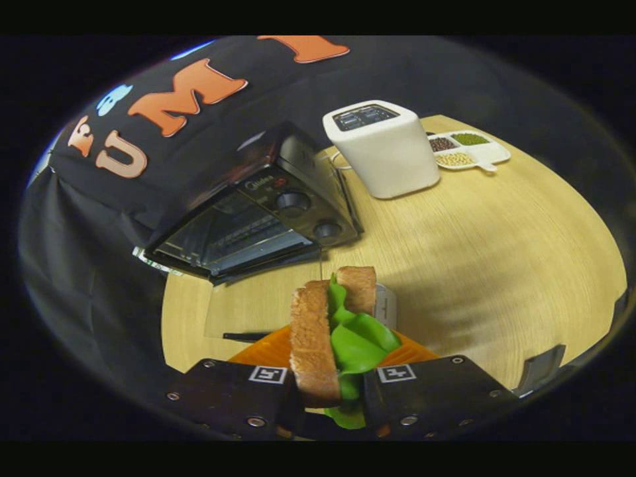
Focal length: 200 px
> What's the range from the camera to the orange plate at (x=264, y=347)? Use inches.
The orange plate at (x=264, y=347) sits about 3.7 in away.
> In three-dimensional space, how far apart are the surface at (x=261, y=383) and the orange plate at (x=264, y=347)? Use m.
Estimated: 0.040 m.
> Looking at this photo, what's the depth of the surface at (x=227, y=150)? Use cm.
About 48.6 cm from the camera.
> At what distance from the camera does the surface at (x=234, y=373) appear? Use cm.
The surface at (x=234, y=373) sits about 5.7 cm away.
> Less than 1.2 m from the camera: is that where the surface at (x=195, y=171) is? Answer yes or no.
Yes.
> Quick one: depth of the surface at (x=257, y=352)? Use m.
0.087 m.
